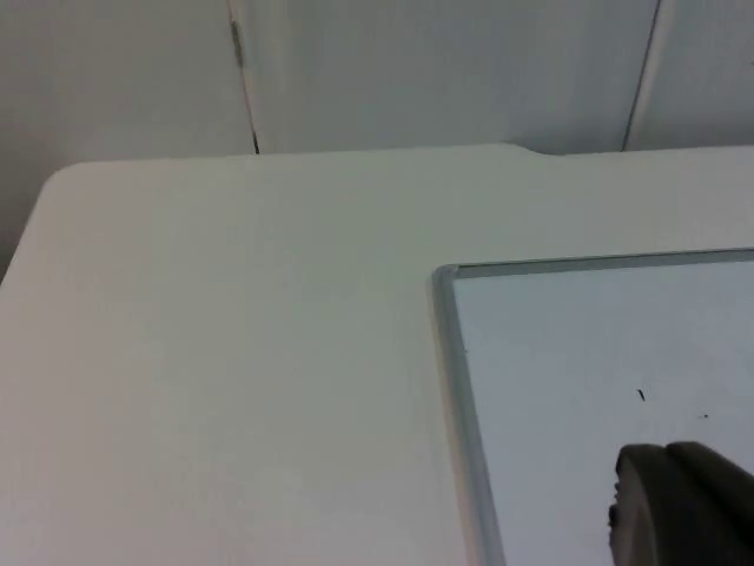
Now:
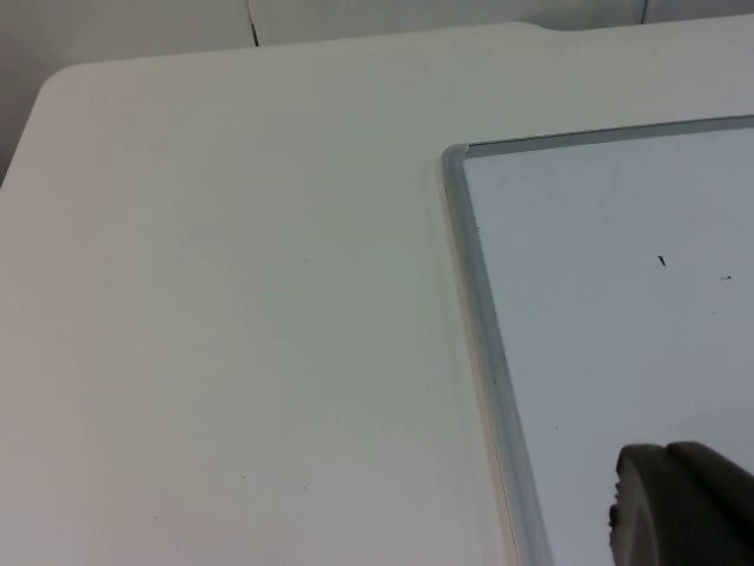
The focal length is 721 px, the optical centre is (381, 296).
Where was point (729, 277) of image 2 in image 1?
[708, 415]
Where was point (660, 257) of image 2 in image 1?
[639, 391]
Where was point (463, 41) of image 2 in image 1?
[455, 160]
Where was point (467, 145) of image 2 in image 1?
[456, 266]
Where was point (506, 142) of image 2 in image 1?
[494, 264]
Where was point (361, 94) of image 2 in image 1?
[356, 208]
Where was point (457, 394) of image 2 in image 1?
[442, 527]
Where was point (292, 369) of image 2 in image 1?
[278, 493]
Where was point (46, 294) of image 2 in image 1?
[35, 402]
